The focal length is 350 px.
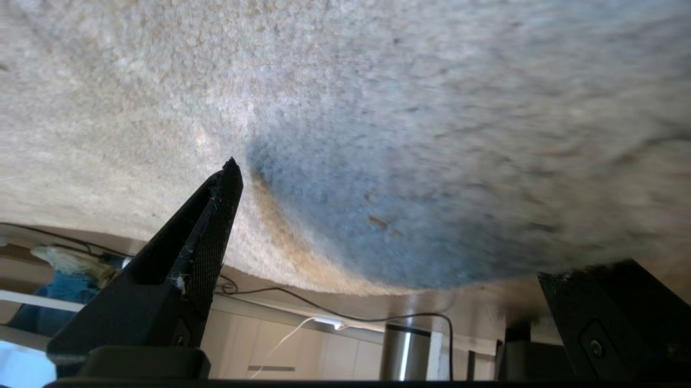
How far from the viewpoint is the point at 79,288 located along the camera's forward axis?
1.227m
